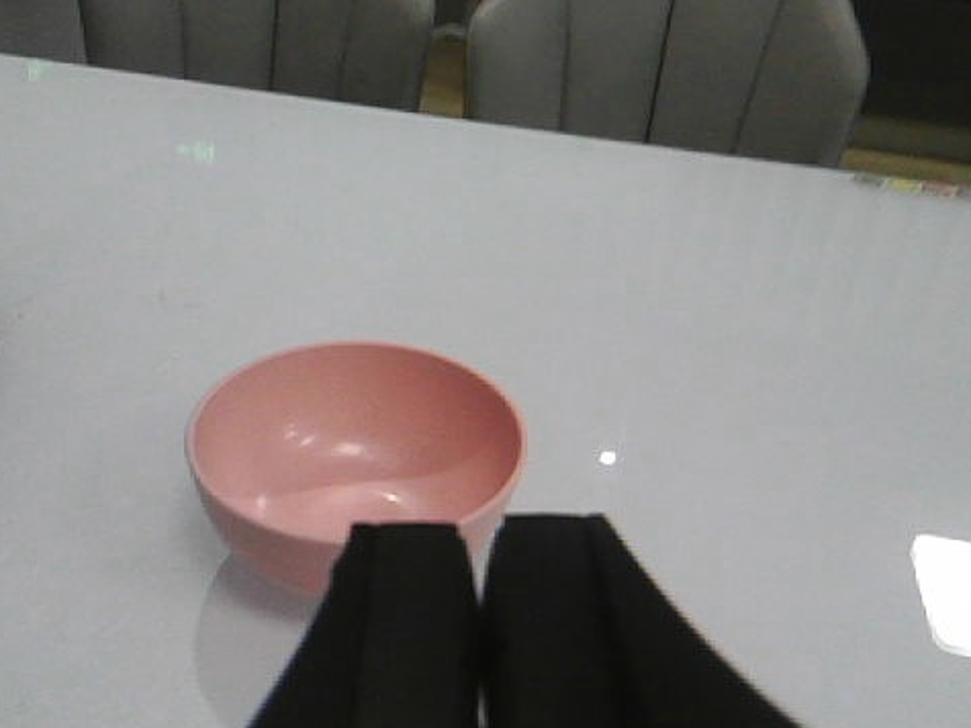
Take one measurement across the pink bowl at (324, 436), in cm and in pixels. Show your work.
Actual size ≈ 13.4 cm
Edge pixels: (203, 498), (517, 414)
Size in pixels = √((517 − 203)² + (498 − 414)²) = 325 px
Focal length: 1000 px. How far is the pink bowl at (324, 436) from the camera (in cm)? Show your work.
Depth = focal length × actual size / size in pixels = 1000 × 13.4 / 325 = 41.2 cm
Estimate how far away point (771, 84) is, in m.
1.229
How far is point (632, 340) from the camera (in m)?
0.603
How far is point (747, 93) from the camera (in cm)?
125.5
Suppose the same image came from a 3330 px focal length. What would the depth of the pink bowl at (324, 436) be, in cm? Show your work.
Depth = focal length × actual size / size in pixels = 3330 × 13.4 / 325 = 137.3 cm
